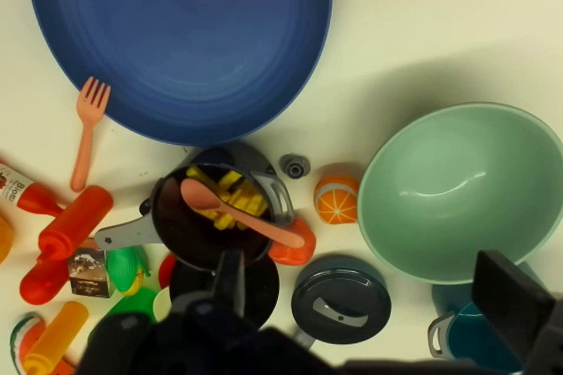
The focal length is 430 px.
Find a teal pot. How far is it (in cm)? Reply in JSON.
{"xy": [483, 338], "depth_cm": 48.3}
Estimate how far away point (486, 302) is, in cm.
15.1
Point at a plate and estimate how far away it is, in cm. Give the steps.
Position in the image: (191, 53)
Edge pixels: (65, 73), (312, 73)
Size in pixels = 312 - 65 = 247 px
True size: about 22.1 cm
Depth = focal length * true size / size in pixels = 430 * 22.1 / 247 = 38.5 cm
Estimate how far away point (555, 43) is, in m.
0.371
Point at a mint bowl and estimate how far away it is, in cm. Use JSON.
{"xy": [465, 193], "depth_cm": 42.1}
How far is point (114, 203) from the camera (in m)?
0.486
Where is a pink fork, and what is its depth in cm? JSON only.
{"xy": [86, 129], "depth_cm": 41.4}
